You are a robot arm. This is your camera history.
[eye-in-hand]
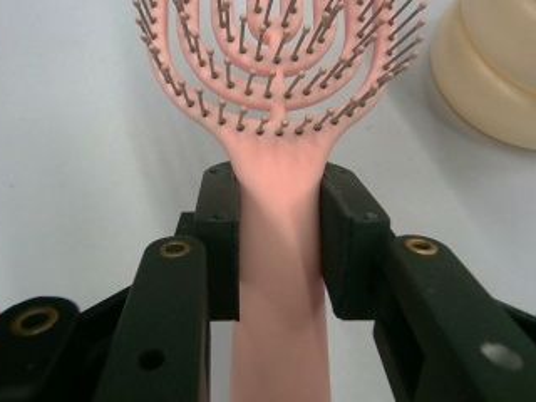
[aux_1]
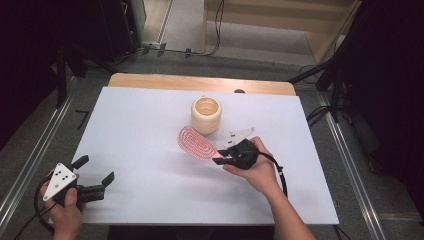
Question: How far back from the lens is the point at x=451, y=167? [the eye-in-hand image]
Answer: 18.6 cm

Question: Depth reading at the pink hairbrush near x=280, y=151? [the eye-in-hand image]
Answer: 9.1 cm

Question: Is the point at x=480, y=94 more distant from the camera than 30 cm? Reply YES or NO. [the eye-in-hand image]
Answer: NO

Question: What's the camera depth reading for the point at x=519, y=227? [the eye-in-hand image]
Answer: 17.6 cm

